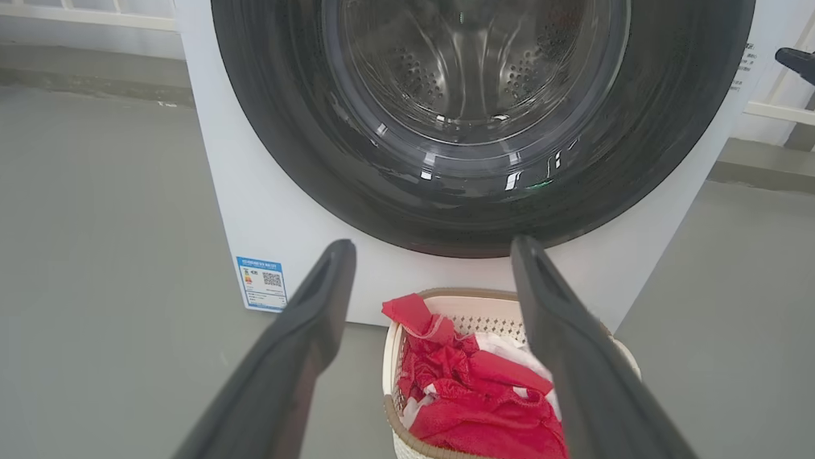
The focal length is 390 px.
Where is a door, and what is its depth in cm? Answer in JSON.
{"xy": [271, 105], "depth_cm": 40.3}
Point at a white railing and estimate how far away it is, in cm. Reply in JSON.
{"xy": [39, 9], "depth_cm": 121.6}
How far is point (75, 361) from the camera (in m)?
0.564
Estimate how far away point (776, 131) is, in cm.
147.1
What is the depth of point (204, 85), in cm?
42.9
